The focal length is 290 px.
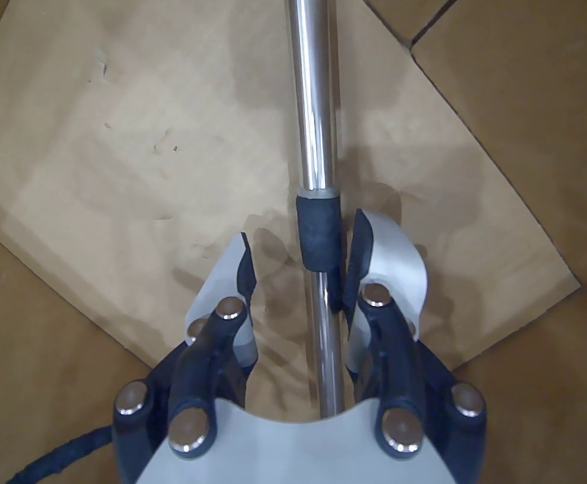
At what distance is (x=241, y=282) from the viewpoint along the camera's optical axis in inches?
4.02

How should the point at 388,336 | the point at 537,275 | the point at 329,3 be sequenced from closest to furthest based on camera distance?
1. the point at 388,336
2. the point at 329,3
3. the point at 537,275

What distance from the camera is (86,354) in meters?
0.177

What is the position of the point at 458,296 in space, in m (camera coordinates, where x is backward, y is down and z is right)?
(-0.149, 0.031, 0.086)

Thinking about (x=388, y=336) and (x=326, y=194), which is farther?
(x=326, y=194)

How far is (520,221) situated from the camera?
130 millimetres

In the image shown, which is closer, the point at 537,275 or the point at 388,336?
the point at 388,336

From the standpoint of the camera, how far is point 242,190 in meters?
0.141

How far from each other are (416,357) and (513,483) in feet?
0.322

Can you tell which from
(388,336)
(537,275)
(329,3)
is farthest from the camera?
(537,275)

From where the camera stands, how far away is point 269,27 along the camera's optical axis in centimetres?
11.1

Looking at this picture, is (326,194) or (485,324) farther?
(485,324)

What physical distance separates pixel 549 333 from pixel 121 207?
23.2 centimetres

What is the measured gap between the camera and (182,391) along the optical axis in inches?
2.66

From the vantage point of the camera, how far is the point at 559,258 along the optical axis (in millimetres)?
134

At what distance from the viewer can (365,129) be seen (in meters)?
0.123

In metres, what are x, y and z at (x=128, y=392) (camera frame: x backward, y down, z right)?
(-0.073, 0.038, -0.041)

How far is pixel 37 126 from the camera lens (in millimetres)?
140

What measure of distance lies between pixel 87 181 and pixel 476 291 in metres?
0.212

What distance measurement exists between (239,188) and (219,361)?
0.086 m

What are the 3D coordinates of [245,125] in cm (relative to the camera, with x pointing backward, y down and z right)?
(-12.8, -5.2, -2.4)

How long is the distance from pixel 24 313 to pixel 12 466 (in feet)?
0.251

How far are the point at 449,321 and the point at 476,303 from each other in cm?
1.8
